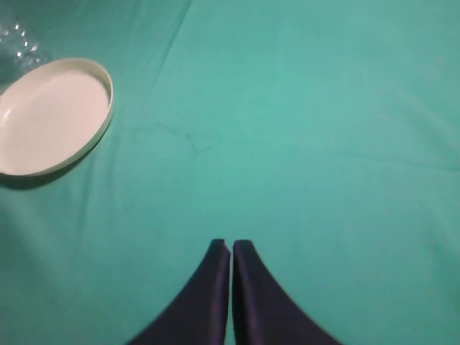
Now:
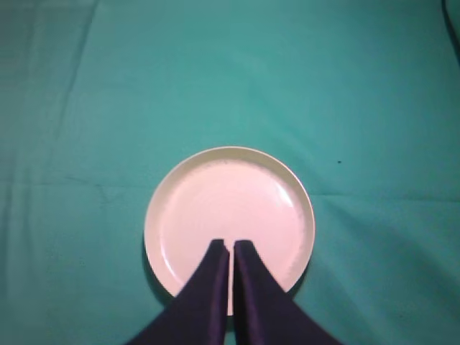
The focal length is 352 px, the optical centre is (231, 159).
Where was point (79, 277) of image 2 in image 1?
[157, 225]
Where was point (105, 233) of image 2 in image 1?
[188, 185]
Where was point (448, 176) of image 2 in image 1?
out of view
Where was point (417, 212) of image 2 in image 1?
out of view
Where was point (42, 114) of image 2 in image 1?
[138, 63]
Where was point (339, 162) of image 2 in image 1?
out of view
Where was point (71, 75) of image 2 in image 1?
[170, 27]
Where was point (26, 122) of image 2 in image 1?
[123, 69]
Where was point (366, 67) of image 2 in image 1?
out of view
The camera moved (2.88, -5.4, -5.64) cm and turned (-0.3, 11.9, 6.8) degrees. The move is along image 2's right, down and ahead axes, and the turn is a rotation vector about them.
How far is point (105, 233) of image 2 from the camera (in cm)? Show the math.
Match in image 1: (188, 185)
Lens distortion: small
Corrected for the turn = (188, 185) rotated by (0.3, -11.9, -6.8) degrees = (114, 194)
Disparity in y = 194 - 233 = -39 px
Pixels from centre = 194 - 159 = 35 px
Depth = (focal length * move down - pixels from centre * move ahead) / disparity = (352 * (-5.4) - 35 * (-5.64)) / (-39) = (-1900.8 - (-197.4)) / (-39) = -1703.4 / (-39) = 43.7 cm
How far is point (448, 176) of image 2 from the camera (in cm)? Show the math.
Match in image 1: out of view, so can't triangulate
Depth ≈ 41.6 cm
